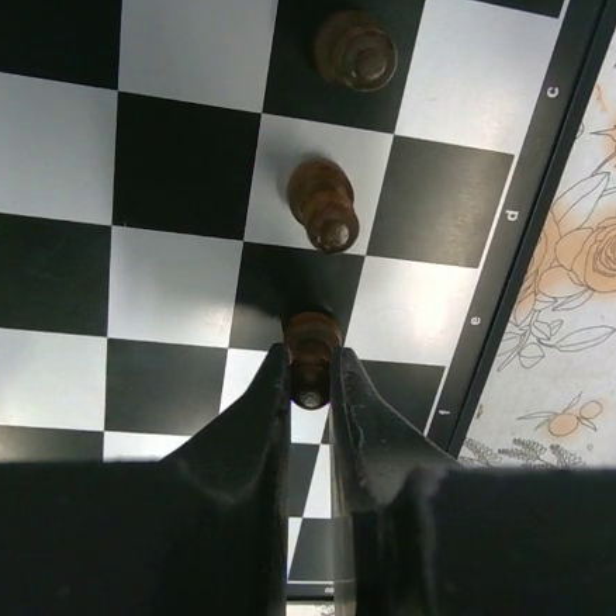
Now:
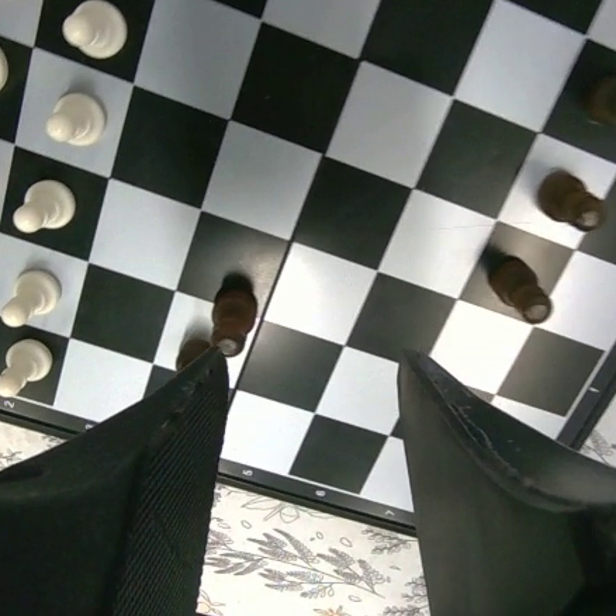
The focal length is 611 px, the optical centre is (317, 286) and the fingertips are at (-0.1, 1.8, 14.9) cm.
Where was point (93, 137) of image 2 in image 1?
out of view
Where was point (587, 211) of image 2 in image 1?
[330, 224]
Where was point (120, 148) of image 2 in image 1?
out of view
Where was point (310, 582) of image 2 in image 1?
out of view
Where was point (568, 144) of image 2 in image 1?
[309, 119]
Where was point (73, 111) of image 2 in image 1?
out of view
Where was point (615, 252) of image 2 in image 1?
[420, 246]
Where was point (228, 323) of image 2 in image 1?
out of view
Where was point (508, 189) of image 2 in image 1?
[246, 198]
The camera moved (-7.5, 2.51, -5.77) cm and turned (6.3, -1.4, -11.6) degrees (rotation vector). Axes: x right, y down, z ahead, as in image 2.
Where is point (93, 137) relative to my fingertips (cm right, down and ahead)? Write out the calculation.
Match in image 1: out of view, so can't triangulate
Depth by eye: about 19.0 cm
Right of the camera = (x - centre x) * depth / focal length = (93 - 317) * 19.0 / 611 = -7.0 cm
Down from the camera = (y - centre y) * depth / focal length = (137 - 286) * 19.0 / 611 = -4.6 cm
Offset = (right, down, depth) - fingertips = (-7.0, -4.6, 19.0) - (-0.1, 1.8, 14.9) = (-6.9, -6.4, 4.1) cm
Would the fingertips close on that exact spot? no
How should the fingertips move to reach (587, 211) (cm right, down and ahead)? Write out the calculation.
Match in image 1: (330, 224)
Lens distortion: small
With the camera's turn undone = (330, 224) rotated by (-6.3, 1.4, 11.6) degrees = (350, 296)
Disparity in x = 350 - 587 = -237 px
Pixels from centre = 350 - 317 = 33 px
Depth = (focal length * move right - pixels from centre * move ahead) / disparity = (611 * (-7.5) - 33 * (-5.77)) / (-237) = (-4582.5 - (-190.41)) / (-237) = -4392.09 / (-237) = 18.5 cm
Right of the camera = (x - centre x) * depth / focal length = (587 - 317) * 18.5 / 611 = 8.2 cm
Down from the camera = (y - centre y) * depth / focal length = (211 - 286) * 18.5 / 611 = -2.3 cm
Offset = (right, down, depth) - fingertips = (8.2, -2.3, 18.5) - (-0.1, 1.8, 14.9) = (8.3, -4.1, 3.6) cm
Would the fingertips close on that exact spot? no
